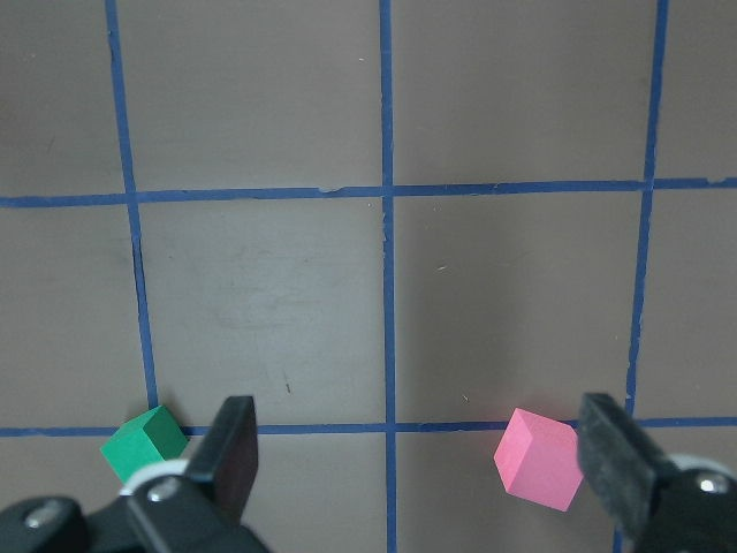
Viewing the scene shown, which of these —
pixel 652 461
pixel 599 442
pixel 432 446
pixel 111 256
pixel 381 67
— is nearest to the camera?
pixel 652 461

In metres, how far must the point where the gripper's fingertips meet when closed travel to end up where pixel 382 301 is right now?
0.358

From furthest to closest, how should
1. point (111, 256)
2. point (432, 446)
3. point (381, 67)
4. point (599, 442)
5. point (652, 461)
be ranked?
point (432, 446)
point (111, 256)
point (381, 67)
point (599, 442)
point (652, 461)

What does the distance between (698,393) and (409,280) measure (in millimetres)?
310

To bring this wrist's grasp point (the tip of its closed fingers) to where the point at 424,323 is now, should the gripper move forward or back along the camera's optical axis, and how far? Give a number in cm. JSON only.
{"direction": "forward", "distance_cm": 36.2}

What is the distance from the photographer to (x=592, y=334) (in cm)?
52.2

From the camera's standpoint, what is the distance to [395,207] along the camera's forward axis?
1.635ft

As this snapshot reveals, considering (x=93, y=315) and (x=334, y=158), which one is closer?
(x=334, y=158)

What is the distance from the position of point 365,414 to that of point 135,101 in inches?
14.31

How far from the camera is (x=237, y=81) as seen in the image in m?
0.476

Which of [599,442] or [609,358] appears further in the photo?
[609,358]

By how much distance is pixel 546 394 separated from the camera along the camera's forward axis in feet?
1.754

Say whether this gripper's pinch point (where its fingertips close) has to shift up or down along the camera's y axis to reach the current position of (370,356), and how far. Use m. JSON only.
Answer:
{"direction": "down", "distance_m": 0.041}

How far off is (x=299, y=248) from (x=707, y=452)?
45.9 centimetres

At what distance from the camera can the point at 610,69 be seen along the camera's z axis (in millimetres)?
472

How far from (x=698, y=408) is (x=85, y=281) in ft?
2.013

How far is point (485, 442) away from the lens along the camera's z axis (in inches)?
21.49

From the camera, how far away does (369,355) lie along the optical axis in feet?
1.732

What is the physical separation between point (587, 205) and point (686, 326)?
0.514ft

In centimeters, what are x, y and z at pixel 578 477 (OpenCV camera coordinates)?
(18.0, 18.2, 48.2)

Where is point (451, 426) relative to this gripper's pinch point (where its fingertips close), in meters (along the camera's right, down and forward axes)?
(0.063, 0.114, 0.384)

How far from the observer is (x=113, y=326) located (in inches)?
20.63

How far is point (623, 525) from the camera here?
11.7 centimetres

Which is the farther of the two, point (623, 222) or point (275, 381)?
point (275, 381)

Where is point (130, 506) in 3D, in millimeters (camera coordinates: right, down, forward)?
(-44, 41, 95)

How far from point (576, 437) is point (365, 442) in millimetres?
205

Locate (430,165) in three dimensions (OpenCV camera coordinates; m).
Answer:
(0.048, -0.100, 0.490)
